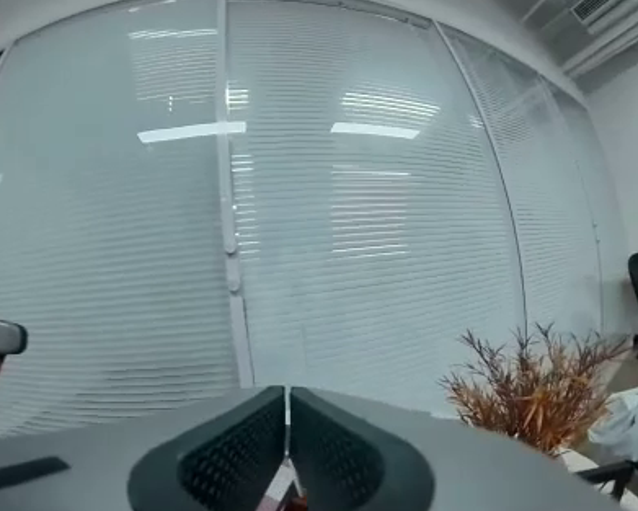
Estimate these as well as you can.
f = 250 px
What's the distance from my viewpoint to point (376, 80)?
832 mm
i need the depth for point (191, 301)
572 mm
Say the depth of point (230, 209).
606 mm
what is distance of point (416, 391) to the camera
711 mm
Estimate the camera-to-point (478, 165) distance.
902 mm
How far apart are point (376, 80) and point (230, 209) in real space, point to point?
738 mm
